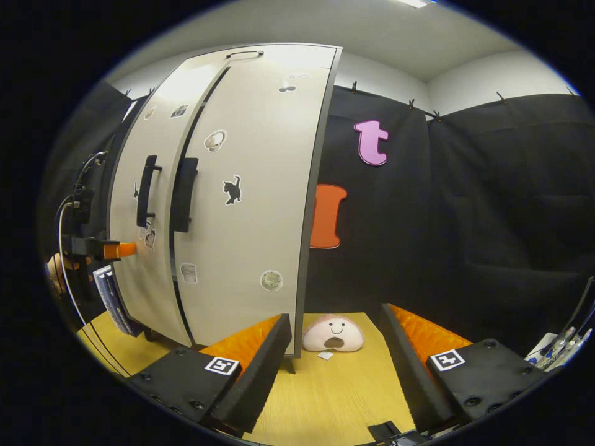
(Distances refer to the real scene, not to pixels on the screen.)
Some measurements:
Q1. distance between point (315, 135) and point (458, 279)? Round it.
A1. It's about 38 inches.

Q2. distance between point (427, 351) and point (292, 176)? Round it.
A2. It's about 14 inches.

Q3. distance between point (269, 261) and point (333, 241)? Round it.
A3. It's about 22 inches.

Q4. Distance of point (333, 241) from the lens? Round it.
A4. I'd estimate 35 inches.

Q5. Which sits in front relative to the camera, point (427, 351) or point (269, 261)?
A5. That's point (427, 351).

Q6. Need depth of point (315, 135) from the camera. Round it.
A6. That's 15 inches.

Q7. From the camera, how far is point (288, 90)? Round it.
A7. Estimated at 14 inches.

